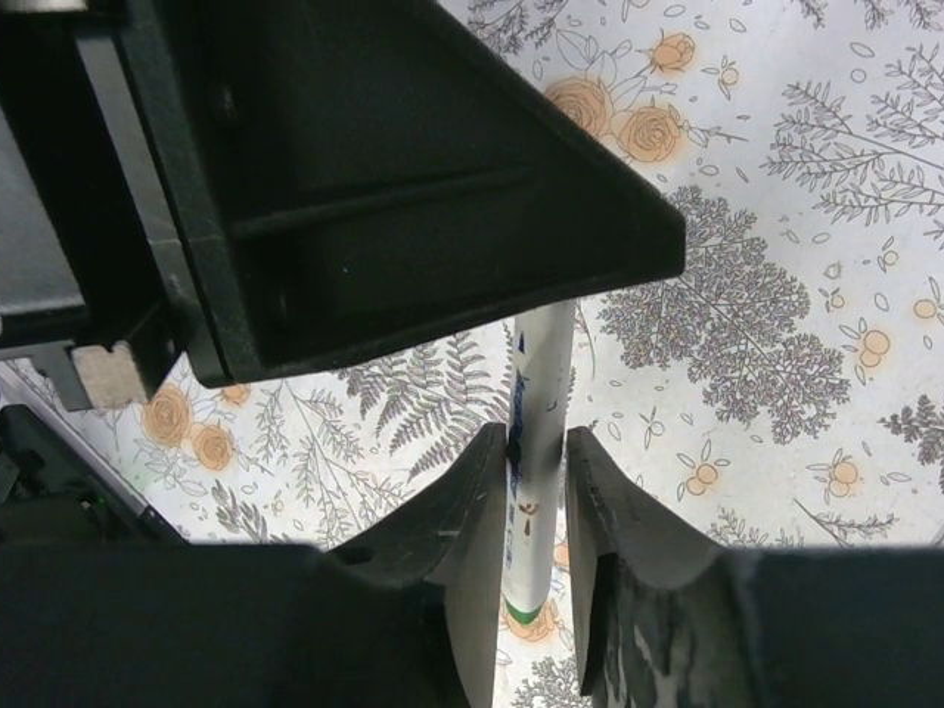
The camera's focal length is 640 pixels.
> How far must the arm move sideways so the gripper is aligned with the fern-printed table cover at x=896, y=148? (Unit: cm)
15.7 right
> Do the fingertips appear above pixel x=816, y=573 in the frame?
Yes
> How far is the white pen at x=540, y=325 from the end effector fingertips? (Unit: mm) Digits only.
36
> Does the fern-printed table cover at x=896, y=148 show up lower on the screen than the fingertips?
No
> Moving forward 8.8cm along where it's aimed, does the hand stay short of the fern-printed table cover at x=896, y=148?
Yes
